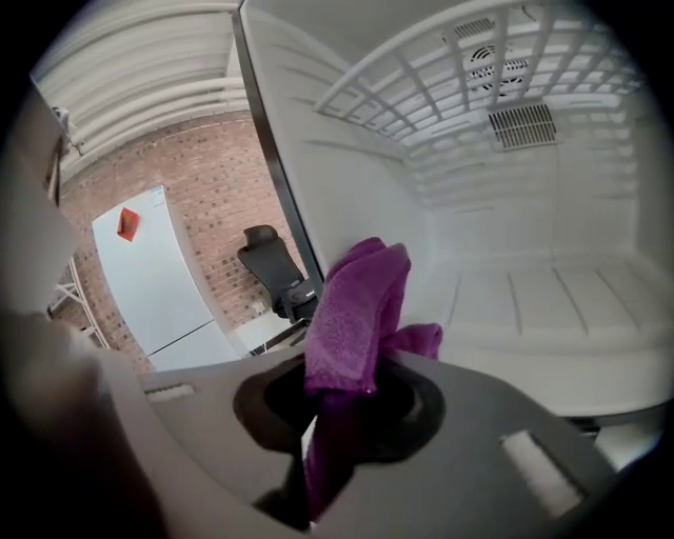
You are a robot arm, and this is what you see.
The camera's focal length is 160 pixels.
sensor-to-spot at [432, 238] distance: 0.238 m.
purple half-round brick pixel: Not in frame.
real distance the purple terry cloth at [358, 300] to the spot at [242, 338]: 1.617 m.
